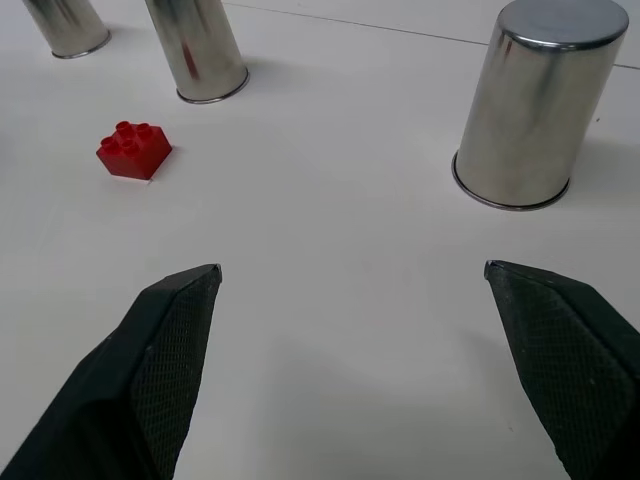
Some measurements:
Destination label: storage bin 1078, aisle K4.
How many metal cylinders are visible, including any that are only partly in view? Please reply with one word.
Three
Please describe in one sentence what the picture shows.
The picture shows a red studded toy brick and shiny metal cylinders on a white surface, with two dark gripper fingers extending in from the lower corners.
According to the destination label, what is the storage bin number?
Storage bin 1078
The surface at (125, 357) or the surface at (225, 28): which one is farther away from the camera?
surface at (225, 28)
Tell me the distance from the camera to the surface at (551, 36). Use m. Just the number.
0.146
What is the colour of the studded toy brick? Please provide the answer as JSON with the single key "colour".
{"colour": "red"}
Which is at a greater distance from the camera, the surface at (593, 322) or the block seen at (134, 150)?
block seen at (134, 150)
